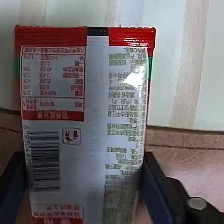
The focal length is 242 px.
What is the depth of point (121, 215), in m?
0.104
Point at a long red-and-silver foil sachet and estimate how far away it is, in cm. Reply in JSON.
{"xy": [84, 140], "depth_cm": 10.0}
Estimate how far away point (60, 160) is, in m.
0.101
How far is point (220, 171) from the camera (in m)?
0.116
